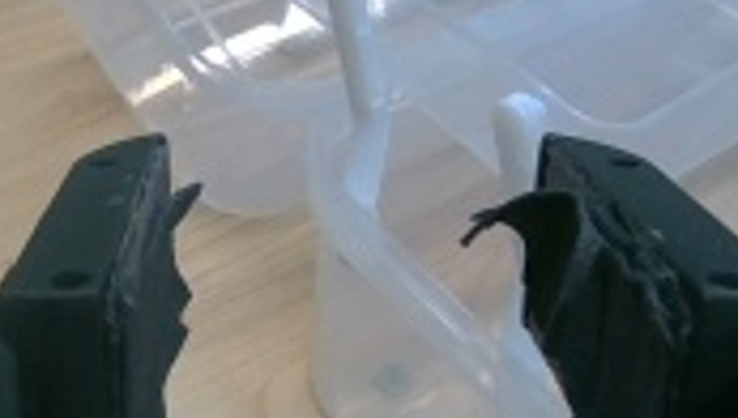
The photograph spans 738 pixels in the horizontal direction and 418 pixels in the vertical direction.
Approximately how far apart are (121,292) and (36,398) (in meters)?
0.01

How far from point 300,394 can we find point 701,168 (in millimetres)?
203

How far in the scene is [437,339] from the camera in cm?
20.5

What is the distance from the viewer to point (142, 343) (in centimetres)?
8.4

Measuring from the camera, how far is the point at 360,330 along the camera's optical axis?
0.871 feet

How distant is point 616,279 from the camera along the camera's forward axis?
0.09 meters

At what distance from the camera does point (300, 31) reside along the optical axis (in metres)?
0.43

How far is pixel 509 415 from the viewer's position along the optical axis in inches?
7.71

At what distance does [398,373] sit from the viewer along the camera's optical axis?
0.27 m

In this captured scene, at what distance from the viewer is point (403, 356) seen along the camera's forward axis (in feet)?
0.85

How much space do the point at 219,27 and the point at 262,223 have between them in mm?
122

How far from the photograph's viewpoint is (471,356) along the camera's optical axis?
0.20m

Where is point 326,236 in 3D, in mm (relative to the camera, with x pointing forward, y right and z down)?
(233, -11, 7)

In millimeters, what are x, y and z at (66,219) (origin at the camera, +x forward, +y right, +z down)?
(89, -30, 1)

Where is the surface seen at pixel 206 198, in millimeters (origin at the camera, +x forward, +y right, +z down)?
(352, -63, -4)
